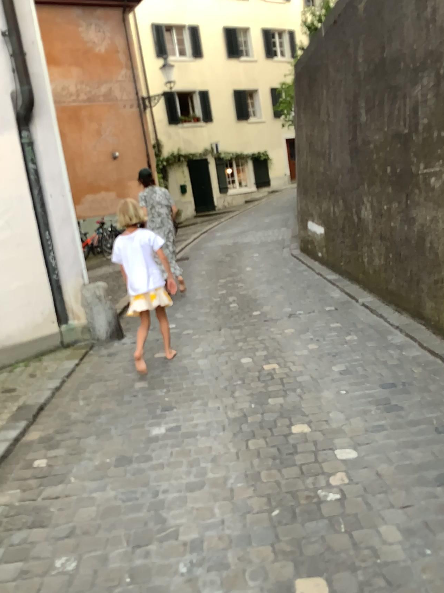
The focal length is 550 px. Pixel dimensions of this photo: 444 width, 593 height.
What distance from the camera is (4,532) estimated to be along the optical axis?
233cm

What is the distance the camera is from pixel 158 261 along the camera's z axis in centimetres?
419

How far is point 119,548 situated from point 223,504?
0.47 m

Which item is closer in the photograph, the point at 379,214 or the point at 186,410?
the point at 186,410

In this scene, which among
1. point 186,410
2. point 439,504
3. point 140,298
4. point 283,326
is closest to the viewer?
point 439,504

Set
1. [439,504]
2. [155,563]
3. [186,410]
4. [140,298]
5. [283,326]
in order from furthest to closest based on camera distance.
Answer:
[283,326] → [140,298] → [186,410] → [439,504] → [155,563]

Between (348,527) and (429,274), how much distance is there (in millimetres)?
2468

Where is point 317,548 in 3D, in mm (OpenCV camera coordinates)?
(355, 938, 2025)

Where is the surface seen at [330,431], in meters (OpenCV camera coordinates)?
(0.57, 0.71, 2.88)

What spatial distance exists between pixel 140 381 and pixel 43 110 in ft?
8.61

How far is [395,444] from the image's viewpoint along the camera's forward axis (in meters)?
2.66

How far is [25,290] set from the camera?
468cm

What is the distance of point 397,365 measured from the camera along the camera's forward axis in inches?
143

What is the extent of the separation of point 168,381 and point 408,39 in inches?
124

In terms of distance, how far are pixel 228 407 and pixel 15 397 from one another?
5.10 feet

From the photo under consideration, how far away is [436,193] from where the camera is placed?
3.93m

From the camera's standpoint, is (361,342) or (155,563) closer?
(155,563)

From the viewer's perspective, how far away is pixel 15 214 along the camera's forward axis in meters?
4.58

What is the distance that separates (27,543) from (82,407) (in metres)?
1.32

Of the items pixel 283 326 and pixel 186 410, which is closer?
pixel 186 410

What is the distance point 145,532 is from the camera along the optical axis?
2.23 meters

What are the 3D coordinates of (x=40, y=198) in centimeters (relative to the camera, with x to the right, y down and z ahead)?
(-161, -86, 486)

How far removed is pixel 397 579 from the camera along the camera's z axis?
183 centimetres
